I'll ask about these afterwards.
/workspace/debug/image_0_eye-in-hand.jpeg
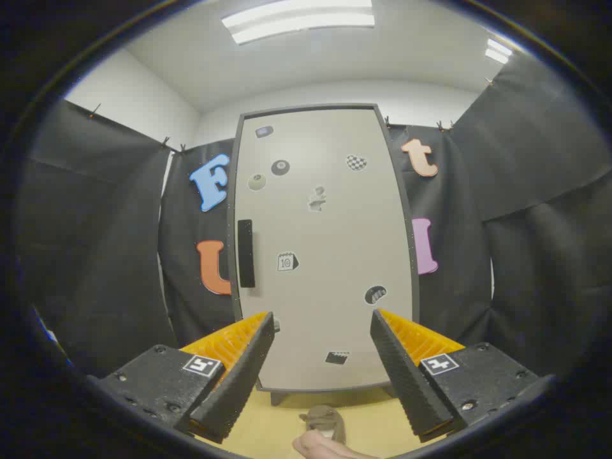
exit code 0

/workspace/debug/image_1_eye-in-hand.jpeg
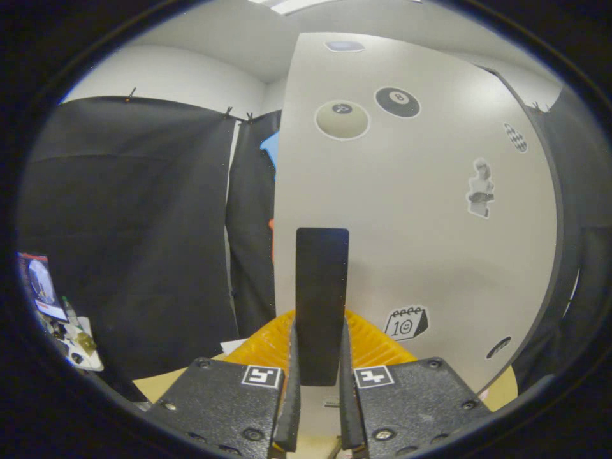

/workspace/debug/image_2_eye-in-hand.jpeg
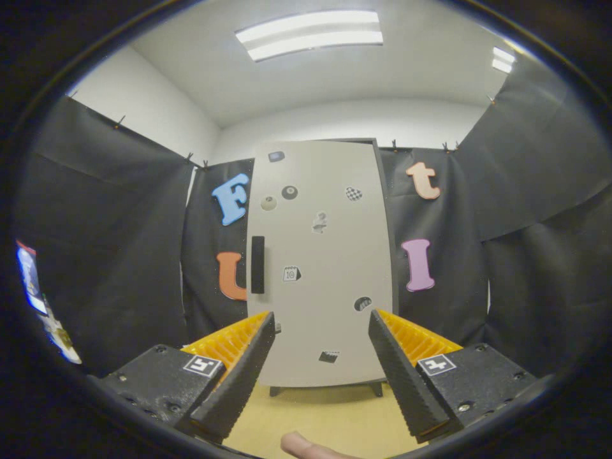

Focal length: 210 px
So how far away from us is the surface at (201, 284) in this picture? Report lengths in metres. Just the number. 1.052
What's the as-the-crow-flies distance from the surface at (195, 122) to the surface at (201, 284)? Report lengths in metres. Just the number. 1.738
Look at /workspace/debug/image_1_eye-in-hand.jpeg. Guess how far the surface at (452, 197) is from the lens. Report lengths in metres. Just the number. 0.168
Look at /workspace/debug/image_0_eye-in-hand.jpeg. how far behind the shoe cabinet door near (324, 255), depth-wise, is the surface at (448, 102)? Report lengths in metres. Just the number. 0.874
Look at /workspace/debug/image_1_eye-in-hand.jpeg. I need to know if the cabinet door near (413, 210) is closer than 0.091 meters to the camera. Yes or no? No
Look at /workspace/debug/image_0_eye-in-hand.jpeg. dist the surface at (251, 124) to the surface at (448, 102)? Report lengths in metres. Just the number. 2.151
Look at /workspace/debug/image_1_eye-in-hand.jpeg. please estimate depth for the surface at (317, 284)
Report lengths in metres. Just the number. 0.128
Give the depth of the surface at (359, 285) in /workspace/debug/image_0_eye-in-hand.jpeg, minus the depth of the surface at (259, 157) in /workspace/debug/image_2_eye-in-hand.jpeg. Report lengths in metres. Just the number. -0.175
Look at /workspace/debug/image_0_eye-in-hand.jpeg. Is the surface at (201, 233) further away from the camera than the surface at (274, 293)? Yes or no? Yes
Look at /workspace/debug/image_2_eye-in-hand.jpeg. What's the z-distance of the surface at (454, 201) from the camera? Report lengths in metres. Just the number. 0.954
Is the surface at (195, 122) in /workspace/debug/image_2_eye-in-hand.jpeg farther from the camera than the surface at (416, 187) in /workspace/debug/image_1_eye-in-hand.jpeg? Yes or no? Yes
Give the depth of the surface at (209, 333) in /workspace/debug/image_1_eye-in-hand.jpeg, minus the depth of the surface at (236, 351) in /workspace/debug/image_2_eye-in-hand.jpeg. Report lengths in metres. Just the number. 0.807
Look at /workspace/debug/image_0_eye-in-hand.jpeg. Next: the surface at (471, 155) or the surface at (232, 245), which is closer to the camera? surface at (232, 245)
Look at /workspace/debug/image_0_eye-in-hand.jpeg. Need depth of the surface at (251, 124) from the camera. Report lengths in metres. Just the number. 0.493
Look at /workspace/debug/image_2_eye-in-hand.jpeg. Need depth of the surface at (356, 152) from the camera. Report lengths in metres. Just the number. 0.510
